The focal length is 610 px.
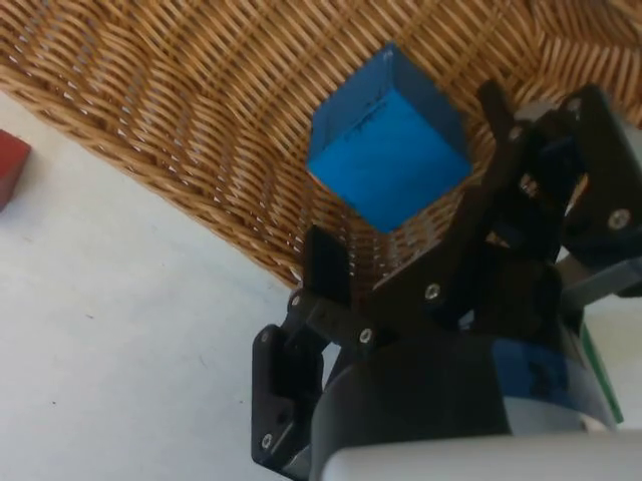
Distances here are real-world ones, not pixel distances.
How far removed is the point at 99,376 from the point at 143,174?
0.829ft

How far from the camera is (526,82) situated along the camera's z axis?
279mm

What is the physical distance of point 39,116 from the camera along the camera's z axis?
0.246 meters

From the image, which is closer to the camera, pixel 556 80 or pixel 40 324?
pixel 556 80

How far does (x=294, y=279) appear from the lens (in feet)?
0.969

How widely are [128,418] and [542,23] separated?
1.349 feet

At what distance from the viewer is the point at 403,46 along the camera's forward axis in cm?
27.1

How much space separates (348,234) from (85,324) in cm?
21.3

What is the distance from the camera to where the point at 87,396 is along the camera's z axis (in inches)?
18.83

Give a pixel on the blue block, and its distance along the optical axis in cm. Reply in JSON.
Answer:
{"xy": [390, 139], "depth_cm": 24.0}

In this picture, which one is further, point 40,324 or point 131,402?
point 131,402

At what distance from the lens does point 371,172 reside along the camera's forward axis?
0.821ft

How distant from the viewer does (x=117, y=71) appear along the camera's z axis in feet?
0.869

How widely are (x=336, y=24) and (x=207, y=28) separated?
0.058m

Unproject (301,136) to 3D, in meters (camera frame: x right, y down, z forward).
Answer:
(-0.011, -0.057, 0.303)

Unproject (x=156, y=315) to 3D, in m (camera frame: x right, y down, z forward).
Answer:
(-0.112, 0.043, 0.413)

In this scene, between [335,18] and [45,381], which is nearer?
[335,18]

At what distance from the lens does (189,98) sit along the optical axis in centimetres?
28.5
